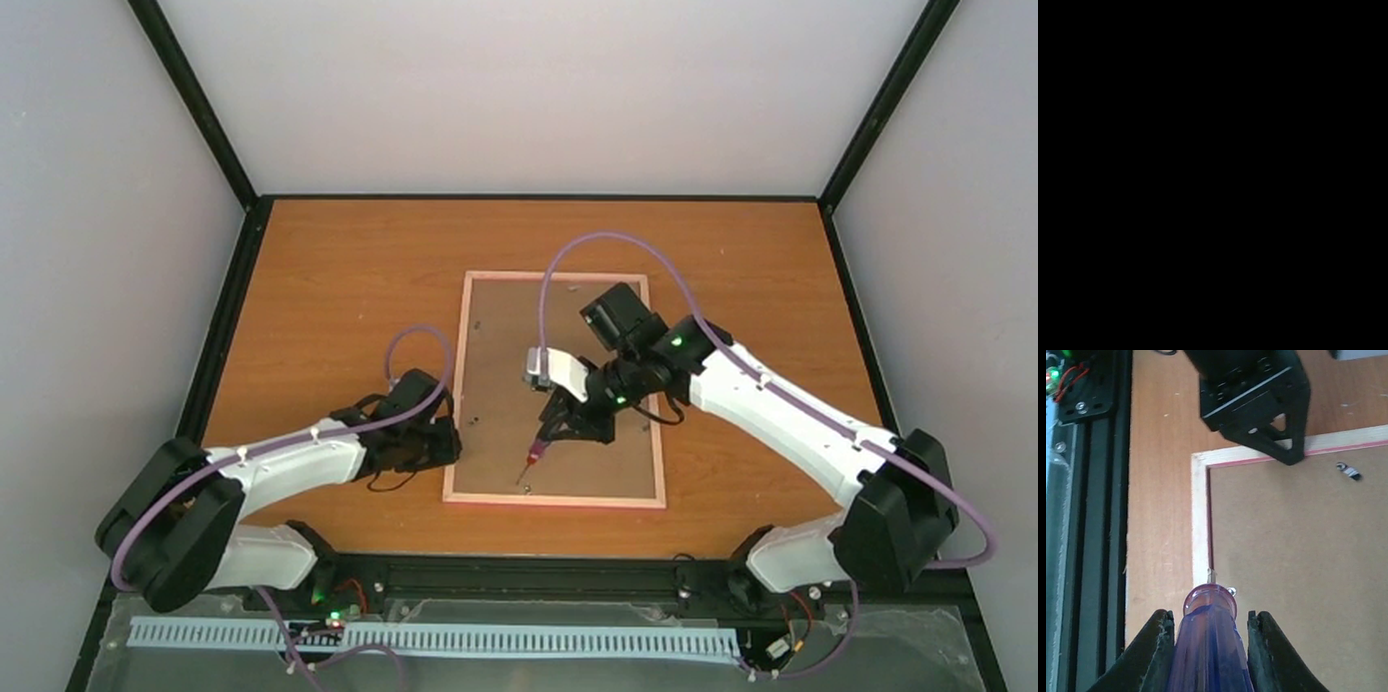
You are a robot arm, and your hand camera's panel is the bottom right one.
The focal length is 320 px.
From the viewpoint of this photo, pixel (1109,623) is 28.4 centimeters away.
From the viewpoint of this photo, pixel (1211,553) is 27.2 centimeters away.
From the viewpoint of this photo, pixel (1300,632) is 24.0 centimeters away.
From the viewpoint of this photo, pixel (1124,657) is 6.2 centimeters away.
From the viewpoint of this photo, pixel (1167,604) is 27.7 centimeters away.
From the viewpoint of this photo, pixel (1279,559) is 25.7 centimeters away.
